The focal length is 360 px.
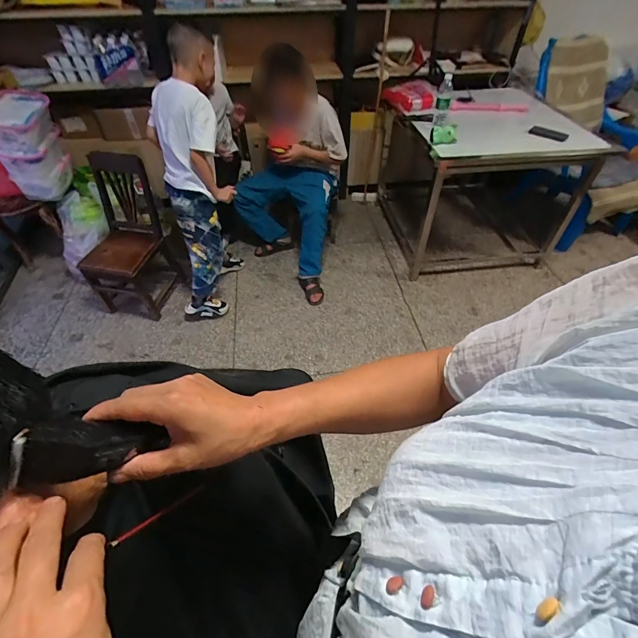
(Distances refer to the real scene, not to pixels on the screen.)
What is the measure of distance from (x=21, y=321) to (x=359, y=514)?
6.753 ft

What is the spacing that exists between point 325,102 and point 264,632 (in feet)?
5.944

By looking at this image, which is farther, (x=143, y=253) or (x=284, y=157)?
(x=284, y=157)

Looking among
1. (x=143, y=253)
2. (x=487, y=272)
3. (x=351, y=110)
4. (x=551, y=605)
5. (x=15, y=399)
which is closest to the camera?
(x=551, y=605)

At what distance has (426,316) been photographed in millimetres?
1825

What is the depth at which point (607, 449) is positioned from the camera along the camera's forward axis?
6.64 inches

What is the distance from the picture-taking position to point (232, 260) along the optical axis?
2063mm

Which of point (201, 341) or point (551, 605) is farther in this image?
point (201, 341)

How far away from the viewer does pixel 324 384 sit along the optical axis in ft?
1.142

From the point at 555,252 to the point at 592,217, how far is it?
26.7 centimetres

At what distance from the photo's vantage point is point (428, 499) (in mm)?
217

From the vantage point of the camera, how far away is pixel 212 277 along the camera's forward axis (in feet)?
5.507

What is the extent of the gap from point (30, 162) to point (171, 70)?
2.890 feet

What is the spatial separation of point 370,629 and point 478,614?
0.069 m

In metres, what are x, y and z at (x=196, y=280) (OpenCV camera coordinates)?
(-0.574, -0.182, 1.679)

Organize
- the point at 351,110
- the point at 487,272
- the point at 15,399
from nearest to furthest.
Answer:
the point at 15,399
the point at 487,272
the point at 351,110

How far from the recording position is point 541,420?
0.204 metres

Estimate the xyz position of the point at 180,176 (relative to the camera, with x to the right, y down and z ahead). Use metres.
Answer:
(-0.544, -0.561, 1.415)

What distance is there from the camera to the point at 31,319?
1786 mm

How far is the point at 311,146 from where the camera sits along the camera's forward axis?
1.845m

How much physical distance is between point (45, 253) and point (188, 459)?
7.404 feet

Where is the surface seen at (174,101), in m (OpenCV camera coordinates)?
(-0.525, -0.791, 1.308)

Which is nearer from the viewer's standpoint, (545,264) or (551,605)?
(551,605)
